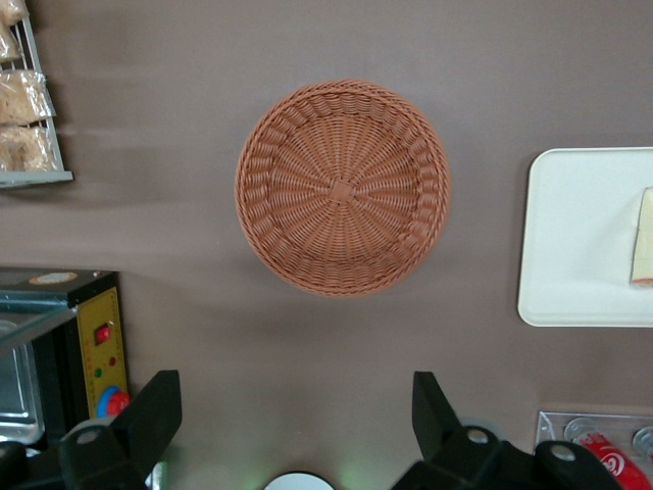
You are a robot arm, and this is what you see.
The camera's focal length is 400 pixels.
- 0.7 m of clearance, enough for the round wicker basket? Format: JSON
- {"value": true}
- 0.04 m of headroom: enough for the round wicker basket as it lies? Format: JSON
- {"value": false}
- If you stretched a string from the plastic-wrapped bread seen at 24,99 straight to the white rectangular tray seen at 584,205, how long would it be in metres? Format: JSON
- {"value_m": 0.812}
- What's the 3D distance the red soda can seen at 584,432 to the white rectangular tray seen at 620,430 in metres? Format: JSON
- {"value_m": 0.059}
